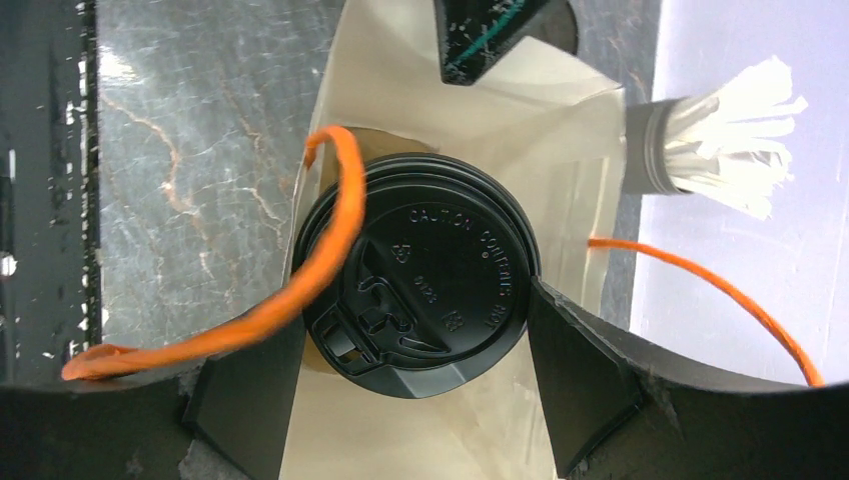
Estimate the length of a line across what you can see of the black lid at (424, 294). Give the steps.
True size ≈ 8.4 cm
Edge pixels: (382, 393), (479, 171)
Apparent size = sqrt((479 - 382)^2 + (393 - 171)^2) = 242 px
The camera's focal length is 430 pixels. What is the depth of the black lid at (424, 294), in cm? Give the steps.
Distance = focal length * true size / apparent size = 430 * 8.4 / 242 = 14.9 cm
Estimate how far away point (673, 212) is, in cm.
68.3
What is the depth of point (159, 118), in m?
0.33
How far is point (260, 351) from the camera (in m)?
0.10
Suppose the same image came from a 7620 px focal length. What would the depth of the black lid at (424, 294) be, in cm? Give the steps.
Distance = focal length * true size / apparent size = 7620 * 8.4 / 242 = 264.5 cm
